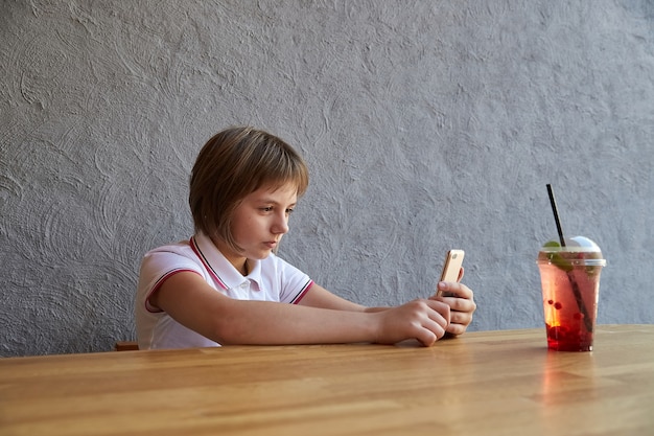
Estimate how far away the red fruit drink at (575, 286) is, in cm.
111.7
